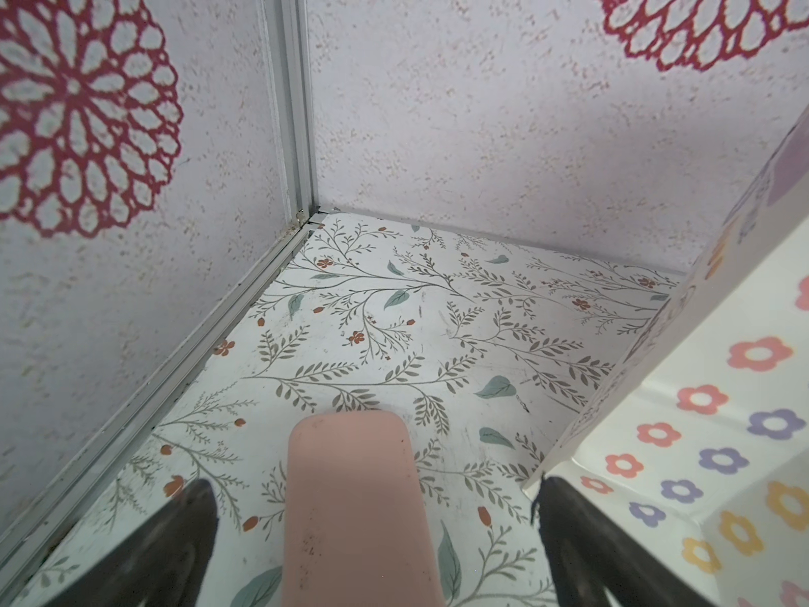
For the fingertips to meet the pink rounded block @ 350,528, what sideways, vertical and forward/back shift is required in mm?
Left 13 millimeters / down 71 millimeters / forward 37 millimeters
